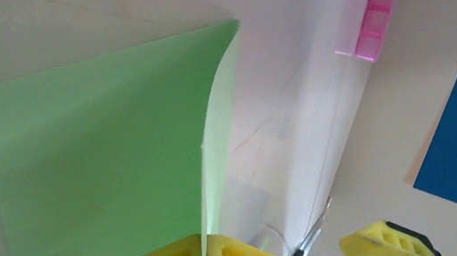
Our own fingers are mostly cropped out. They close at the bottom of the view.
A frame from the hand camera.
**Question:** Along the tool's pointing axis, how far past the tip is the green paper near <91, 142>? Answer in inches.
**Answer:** It's 0.4 in.

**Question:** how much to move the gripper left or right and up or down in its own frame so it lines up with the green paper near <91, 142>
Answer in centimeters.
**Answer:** Shift 3.0 cm to the left and 2.8 cm up.

